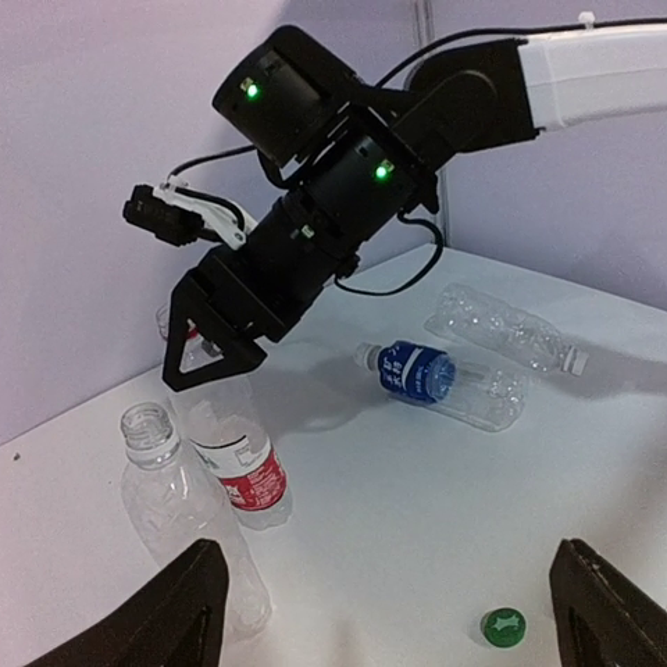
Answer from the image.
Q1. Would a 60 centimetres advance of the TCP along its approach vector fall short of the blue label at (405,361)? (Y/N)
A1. N

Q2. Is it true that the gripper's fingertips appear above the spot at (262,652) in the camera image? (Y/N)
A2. Y

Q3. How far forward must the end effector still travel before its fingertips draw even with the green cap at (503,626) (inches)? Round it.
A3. 4 inches

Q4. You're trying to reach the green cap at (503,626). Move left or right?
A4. Right

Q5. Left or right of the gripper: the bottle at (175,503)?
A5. Left

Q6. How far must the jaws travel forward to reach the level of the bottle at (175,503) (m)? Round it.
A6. 0.11 metres

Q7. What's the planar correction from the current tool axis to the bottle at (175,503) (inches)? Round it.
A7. Left by 5 inches; down by 4 inches

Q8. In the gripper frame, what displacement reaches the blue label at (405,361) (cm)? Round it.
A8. Right by 2 centimetres; down by 17 centimetres; forward by 39 centimetres

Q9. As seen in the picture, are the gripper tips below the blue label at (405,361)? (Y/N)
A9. Y

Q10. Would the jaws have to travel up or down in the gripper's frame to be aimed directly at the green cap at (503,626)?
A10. Down

